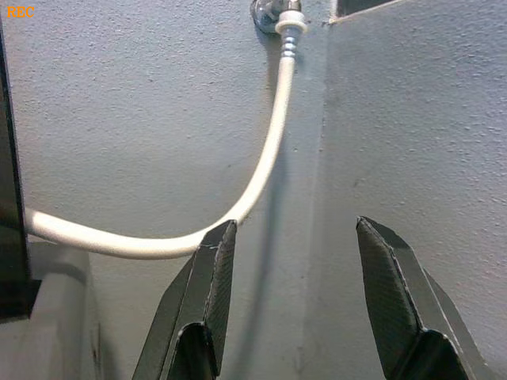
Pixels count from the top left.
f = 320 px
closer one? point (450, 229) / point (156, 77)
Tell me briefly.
Point (450, 229), I think.
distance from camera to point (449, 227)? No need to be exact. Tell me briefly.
Maybe 32 centimeters.
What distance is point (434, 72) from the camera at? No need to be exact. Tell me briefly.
Maybe 32 centimeters.
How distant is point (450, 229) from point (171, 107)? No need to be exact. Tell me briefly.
I get 33 centimeters.
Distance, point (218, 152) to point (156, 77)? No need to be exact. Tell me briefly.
About 12 centimeters apart.
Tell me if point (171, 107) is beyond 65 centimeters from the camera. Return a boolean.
False
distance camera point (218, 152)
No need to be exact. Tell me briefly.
I'd say 43 centimeters.
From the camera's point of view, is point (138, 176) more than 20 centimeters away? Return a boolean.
True
